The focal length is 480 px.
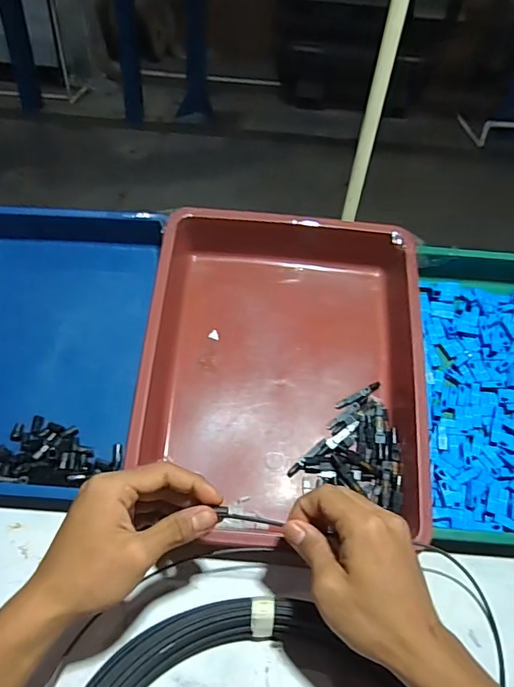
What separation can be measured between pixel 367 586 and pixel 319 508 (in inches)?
2.44

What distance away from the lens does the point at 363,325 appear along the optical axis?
1.788 feet

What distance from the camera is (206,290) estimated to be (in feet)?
1.829

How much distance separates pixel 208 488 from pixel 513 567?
0.293m

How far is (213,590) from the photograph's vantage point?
1.222 feet

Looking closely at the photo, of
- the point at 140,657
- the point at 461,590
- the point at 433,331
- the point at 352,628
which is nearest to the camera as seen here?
the point at 352,628

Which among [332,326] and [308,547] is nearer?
[308,547]

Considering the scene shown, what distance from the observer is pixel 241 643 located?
34.1 centimetres

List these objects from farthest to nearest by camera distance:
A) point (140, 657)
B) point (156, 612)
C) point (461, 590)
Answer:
point (461, 590)
point (156, 612)
point (140, 657)

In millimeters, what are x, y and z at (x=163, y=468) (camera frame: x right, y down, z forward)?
(-63, 87, 315)

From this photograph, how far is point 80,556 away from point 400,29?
0.612m

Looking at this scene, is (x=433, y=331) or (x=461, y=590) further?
(x=433, y=331)

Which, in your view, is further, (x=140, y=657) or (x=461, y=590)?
(x=461, y=590)

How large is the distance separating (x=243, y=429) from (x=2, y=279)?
0.320 meters

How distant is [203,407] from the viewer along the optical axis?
485mm

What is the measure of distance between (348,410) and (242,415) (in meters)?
0.108

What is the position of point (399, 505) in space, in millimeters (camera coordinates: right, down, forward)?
(131, 153, 424)

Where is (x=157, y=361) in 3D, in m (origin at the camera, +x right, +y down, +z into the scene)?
(-0.095, 0.023, 0.460)

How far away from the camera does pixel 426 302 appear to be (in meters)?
0.554

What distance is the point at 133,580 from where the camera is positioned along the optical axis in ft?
0.888

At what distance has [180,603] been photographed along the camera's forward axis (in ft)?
1.184

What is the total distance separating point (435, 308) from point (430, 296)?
15 mm

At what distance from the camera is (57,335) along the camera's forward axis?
53.3 centimetres
